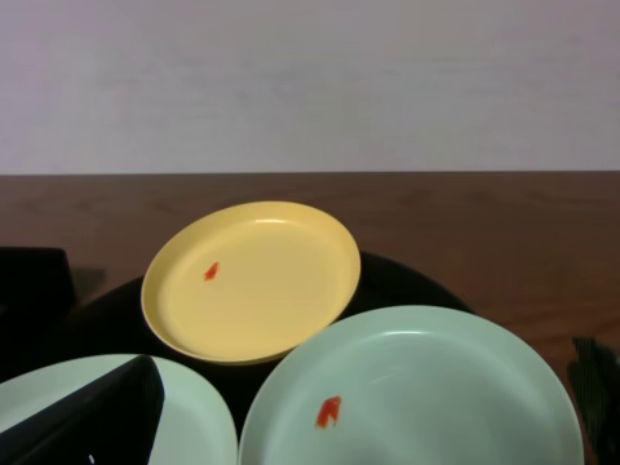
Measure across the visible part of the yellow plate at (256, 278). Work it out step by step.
Real size ≈ 18.1 cm
Edges: (161, 338), (340, 222)
Apparent size = √((340 − 161)² + (338 − 222)²) = 213 px
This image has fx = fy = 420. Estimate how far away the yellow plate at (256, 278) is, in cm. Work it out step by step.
Distance = focal length × real size / apparent size = 420 × 18.1 / 213 = 35.7 cm
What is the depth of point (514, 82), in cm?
54.8
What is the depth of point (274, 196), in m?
0.561
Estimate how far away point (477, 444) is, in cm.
25.0
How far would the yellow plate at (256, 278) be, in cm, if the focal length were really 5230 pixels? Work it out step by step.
Distance = focal length × real size / apparent size = 5230 × 18.1 / 213 = 444.4 cm
